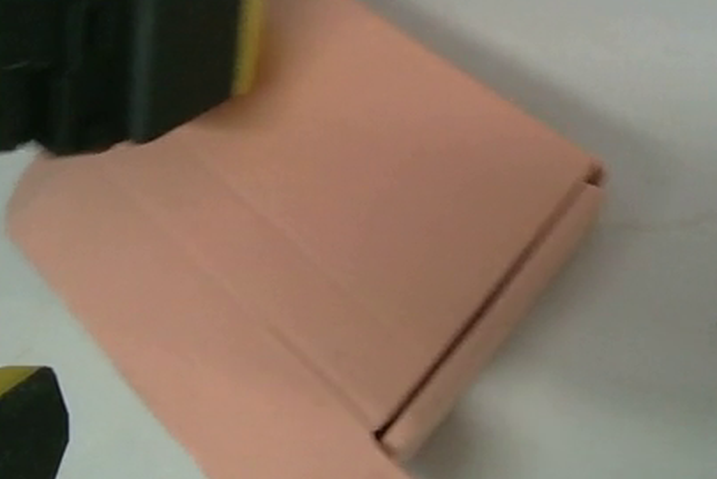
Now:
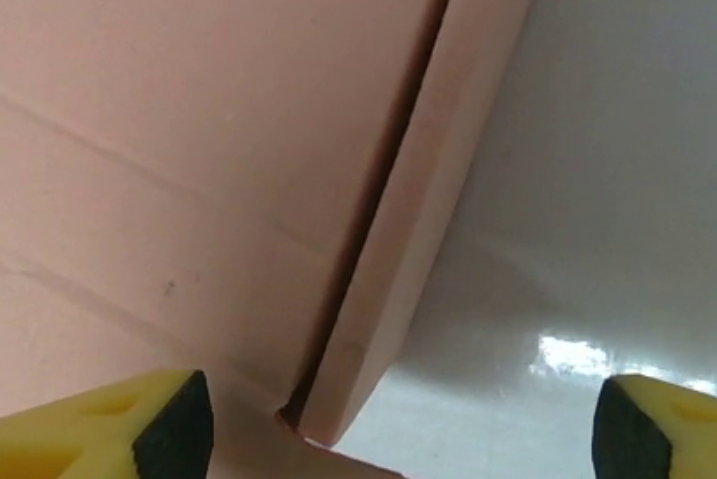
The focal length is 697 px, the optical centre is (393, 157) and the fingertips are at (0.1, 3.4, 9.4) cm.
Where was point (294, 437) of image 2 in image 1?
[376, 448]
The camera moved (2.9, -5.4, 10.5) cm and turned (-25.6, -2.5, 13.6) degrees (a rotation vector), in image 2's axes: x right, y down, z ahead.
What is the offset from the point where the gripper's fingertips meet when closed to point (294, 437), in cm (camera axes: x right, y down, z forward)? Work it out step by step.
Match in image 1: (376, 448)
Lens distortion: small
Without the rotation = (376, 448) rotated by (25.6, 2.5, -13.6) degrees = (435, 117)
Parallax in y = 117 - 437 = -320 px
Pixels from centre = 117 - 157 = -40 px
Depth = (focal length × move down - pixels from centre × move ahead) / parallax = (697 × (-5.4) - (-40) × 10.5) / (-320) = (-3763.8 - (-420)) / (-320) = -3343.8 / (-320) = 10.4 cm
Right of the camera = (x - centre x) × depth / focal length = (294 - 393) × 10.4 / 697 = -1.5 cm
Down from the camera = (y - centre y) × depth / focal length = (437 - 157) × 10.4 / 697 = 4.2 cm
Offset = (right, down, depth) - fingertips = (-1.5, 4.2, 10.4) - (0.1, 3.4, 9.4) = (-1.6, 0.8, 1.0) cm
Would closing now pinch that exact spot? maybe
